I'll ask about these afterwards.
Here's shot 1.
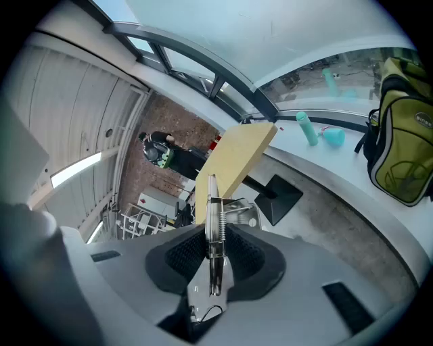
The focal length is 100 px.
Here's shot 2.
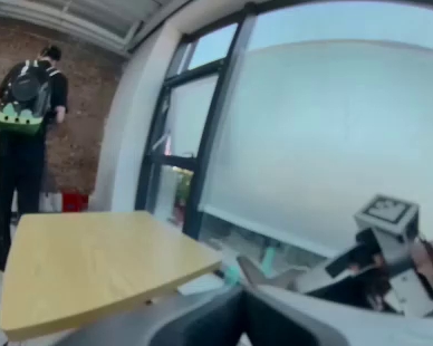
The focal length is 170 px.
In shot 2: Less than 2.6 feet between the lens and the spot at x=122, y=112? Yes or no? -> no
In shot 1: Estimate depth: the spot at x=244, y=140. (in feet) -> Relative to the camera, the spot at x=244, y=140 sits at a depth of 1.7 feet.
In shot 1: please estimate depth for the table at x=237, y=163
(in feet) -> Relative to the camera, the table at x=237, y=163 sits at a depth of 1.5 feet.
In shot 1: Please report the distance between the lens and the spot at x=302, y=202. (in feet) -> In camera coordinates, the spot at x=302, y=202 has a depth of 2.4 feet.
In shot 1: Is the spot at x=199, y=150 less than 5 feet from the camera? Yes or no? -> no
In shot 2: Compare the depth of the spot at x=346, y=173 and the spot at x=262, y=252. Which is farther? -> As for the spot at x=346, y=173 and the spot at x=262, y=252, the farther away is the spot at x=262, y=252.
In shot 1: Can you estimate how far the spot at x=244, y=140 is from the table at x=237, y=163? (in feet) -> The table at x=237, y=163 and the spot at x=244, y=140 are 0.5 feet apart.
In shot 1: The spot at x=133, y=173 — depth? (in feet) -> The depth of the spot at x=133, y=173 is 9.7 feet.
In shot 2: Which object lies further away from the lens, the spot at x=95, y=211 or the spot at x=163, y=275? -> Given the spot at x=95, y=211 and the spot at x=163, y=275, the farther one from the lens is the spot at x=95, y=211.
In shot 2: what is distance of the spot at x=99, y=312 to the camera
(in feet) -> The depth of the spot at x=99, y=312 is 0.8 feet.
